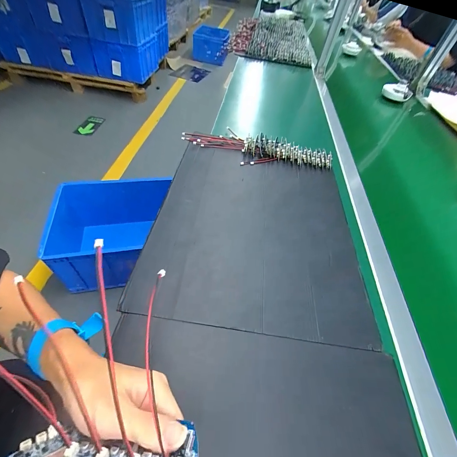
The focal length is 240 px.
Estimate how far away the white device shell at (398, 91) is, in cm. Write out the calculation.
Endpoints: (381, 89), (412, 94)
True span ≈ 12.0 cm
Span in pixels = sqrt((412 - 381)^2 + (94 - 89)^2) = 31 px
Depth = focal length * true span / span in pixels = 240 * 12.0 / 31 = 92.9 cm
